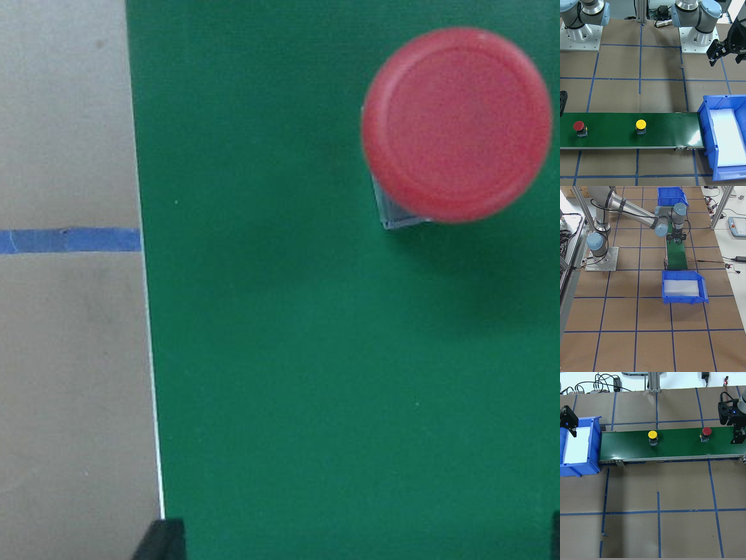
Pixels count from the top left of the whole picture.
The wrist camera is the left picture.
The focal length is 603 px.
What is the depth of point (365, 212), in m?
0.193
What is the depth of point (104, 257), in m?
0.263
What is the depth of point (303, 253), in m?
0.194
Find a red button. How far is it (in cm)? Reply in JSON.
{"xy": [457, 122], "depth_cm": 12.7}
